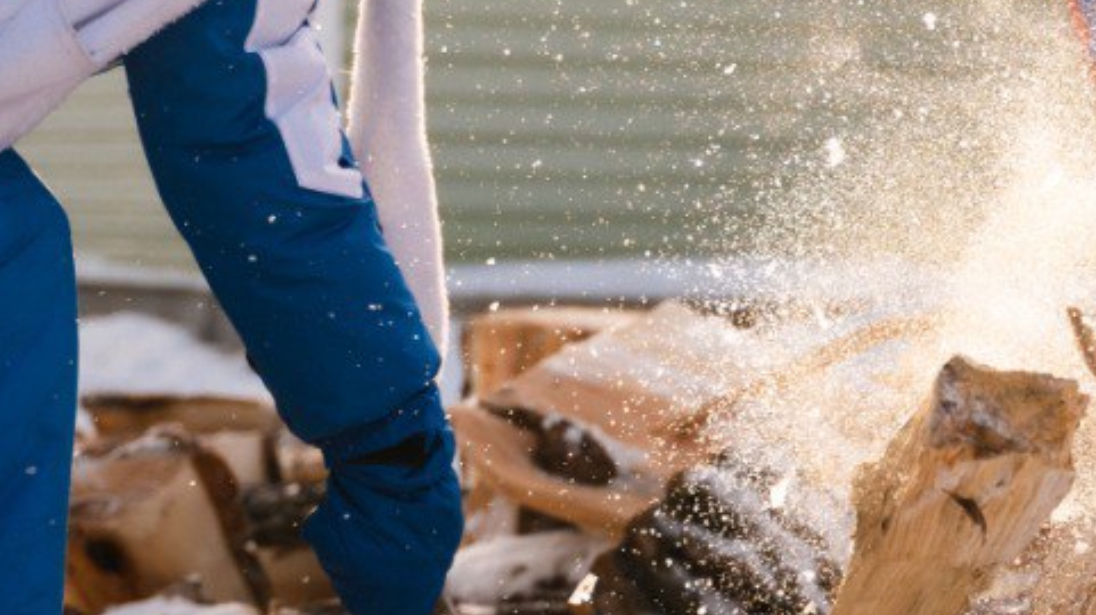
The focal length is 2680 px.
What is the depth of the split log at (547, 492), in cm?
426.6
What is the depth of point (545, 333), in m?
5.090
